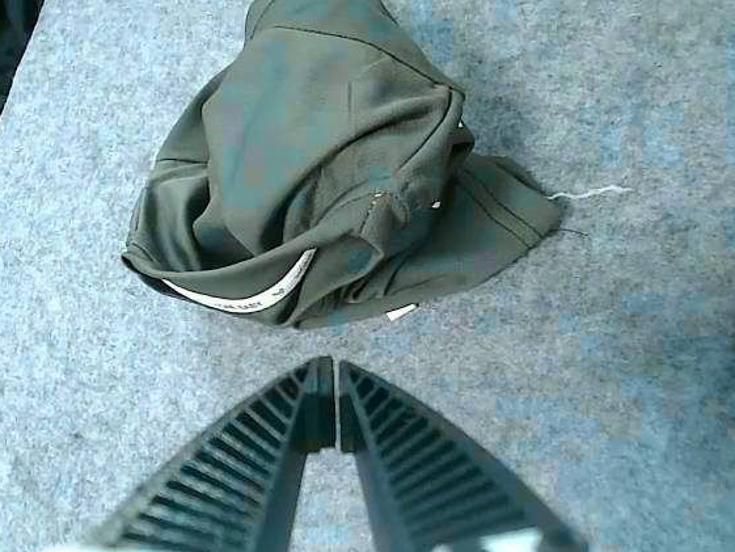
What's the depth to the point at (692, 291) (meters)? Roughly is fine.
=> 0.22 m.
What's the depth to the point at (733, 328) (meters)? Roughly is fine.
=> 0.21 m.
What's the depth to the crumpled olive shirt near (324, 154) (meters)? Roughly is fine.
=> 0.20 m.
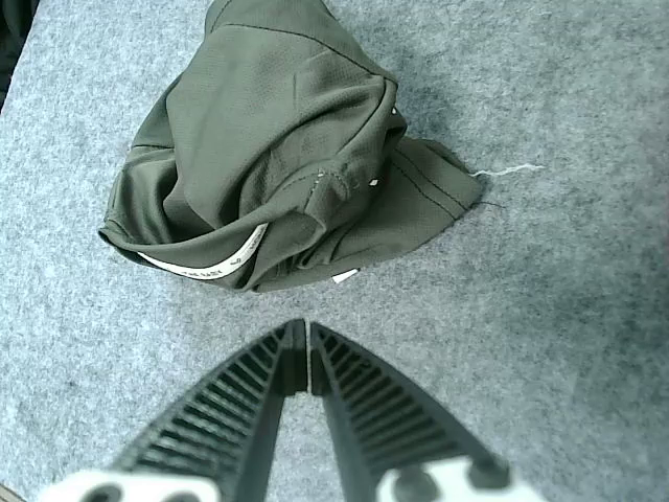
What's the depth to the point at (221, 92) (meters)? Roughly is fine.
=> 0.19 m.
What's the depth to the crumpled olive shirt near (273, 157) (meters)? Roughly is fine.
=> 0.18 m.
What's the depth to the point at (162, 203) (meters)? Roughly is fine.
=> 0.25 m.
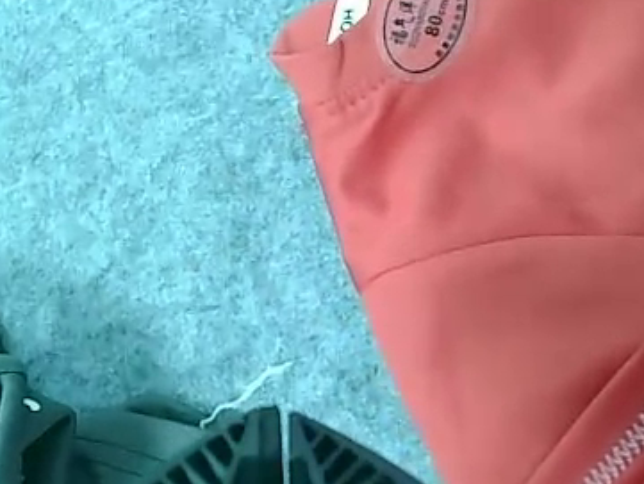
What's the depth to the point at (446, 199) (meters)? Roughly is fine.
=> 0.22 m.
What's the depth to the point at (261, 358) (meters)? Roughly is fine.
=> 0.25 m.
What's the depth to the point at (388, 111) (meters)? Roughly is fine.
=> 0.23 m.
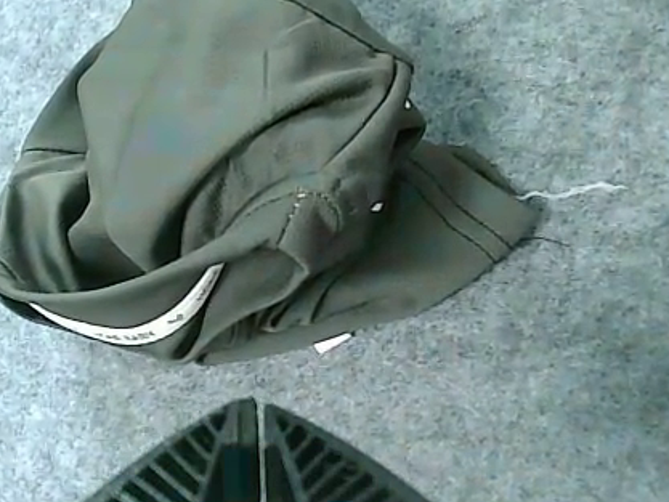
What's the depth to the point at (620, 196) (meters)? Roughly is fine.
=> 0.23 m.
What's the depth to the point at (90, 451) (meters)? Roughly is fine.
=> 0.27 m.
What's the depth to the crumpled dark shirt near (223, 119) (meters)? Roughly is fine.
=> 0.20 m.
